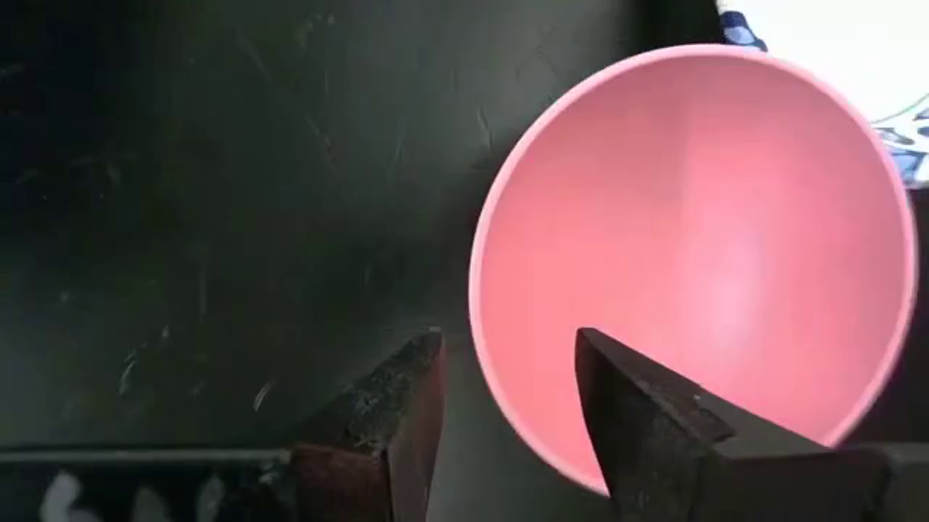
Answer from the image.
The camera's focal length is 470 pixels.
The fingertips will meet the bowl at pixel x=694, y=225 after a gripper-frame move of 3 in right, 0 in up and 4 in forward.
